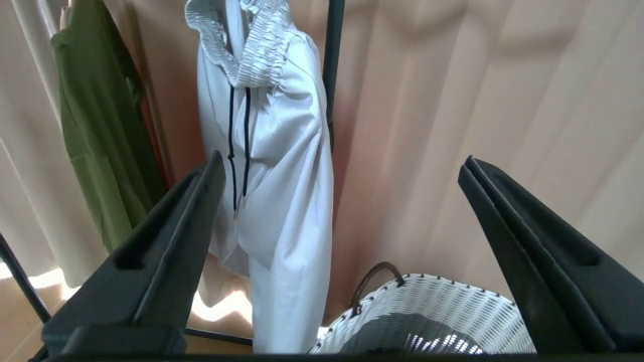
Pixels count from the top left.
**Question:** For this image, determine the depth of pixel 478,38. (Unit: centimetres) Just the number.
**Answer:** 57

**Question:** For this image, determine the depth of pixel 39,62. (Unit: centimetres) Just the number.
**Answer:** 62

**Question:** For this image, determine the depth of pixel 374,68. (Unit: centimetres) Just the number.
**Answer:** 63

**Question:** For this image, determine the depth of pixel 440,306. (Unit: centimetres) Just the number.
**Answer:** 76

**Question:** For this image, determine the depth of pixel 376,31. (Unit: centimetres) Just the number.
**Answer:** 59

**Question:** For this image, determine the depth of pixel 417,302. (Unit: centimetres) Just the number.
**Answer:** 75

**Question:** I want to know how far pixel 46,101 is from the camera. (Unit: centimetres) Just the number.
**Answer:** 67

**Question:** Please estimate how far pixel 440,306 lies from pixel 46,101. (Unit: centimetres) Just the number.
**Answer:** 96

